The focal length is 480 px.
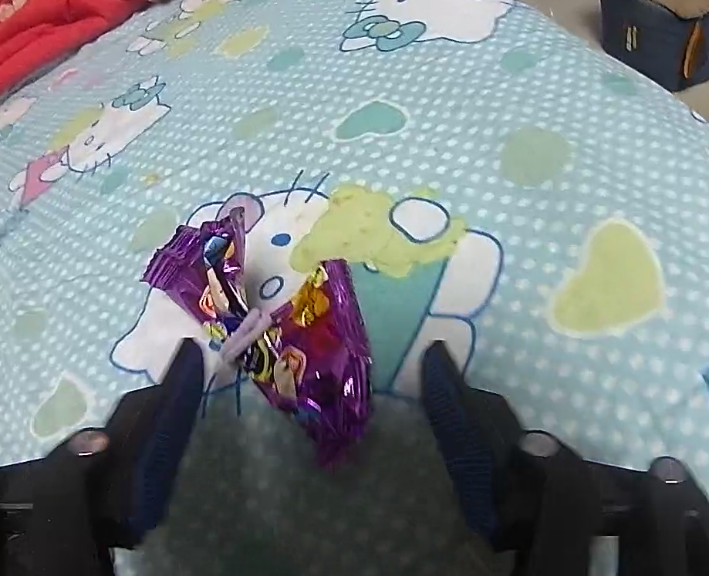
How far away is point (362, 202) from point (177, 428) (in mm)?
101

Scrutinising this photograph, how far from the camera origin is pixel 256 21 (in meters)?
0.269

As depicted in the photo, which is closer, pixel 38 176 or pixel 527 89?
pixel 527 89

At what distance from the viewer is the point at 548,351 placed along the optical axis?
0.122 meters

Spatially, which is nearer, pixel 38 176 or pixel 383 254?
pixel 383 254

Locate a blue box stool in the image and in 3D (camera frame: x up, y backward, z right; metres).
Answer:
(661, 25), at (0.531, -0.745, 0.683)

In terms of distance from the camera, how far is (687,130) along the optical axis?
14.4 centimetres

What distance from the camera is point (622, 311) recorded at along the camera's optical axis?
117 mm

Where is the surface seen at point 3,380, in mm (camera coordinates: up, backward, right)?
(-45, -162, -150)

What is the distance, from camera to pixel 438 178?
163mm

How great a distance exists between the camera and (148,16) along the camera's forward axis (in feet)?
1.109

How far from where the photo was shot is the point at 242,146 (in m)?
0.199

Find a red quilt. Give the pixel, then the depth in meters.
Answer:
[48, 21], 0.329 meters

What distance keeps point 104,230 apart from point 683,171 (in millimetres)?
239

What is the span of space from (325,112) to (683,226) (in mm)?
151

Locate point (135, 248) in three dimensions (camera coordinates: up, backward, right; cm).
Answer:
(1.5, -18.3, -9.2)

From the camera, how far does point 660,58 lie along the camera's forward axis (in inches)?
32.03

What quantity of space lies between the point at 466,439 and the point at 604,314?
5.9cm

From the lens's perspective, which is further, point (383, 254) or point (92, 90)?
point (92, 90)
